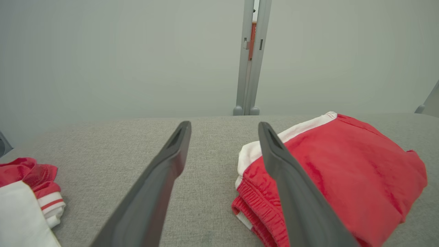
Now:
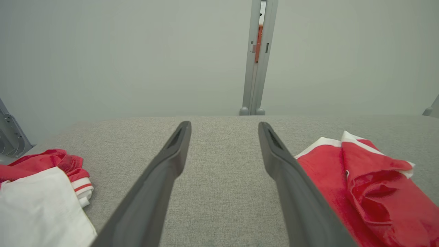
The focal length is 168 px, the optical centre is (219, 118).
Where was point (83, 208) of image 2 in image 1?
[52, 228]
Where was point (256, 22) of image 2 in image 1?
[249, 18]
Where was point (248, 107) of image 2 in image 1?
[242, 106]
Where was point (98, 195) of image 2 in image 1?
[72, 212]
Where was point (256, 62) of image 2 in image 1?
[249, 60]
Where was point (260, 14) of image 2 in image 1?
[254, 10]
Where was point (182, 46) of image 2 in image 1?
[172, 42]
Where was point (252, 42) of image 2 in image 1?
[245, 39]
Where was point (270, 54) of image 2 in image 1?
[264, 51]
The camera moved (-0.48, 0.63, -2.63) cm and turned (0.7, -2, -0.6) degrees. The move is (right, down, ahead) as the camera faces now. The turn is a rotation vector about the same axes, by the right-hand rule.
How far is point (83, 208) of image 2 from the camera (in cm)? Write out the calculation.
Match in image 1: (52, 228)
Lens distortion: too large to triangulate
Depth by eye ≈ 19.3 cm
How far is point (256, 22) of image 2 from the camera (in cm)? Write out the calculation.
Match in image 1: (249, 18)
Lens distortion: small
Corrected for the turn = (249, 18) rotated by (-0.7, 2, 0.6) degrees = (256, 20)
Shift in y = 20 - 22 = -2 px, too small to triangulate
Depth by eye ≈ 56.7 cm
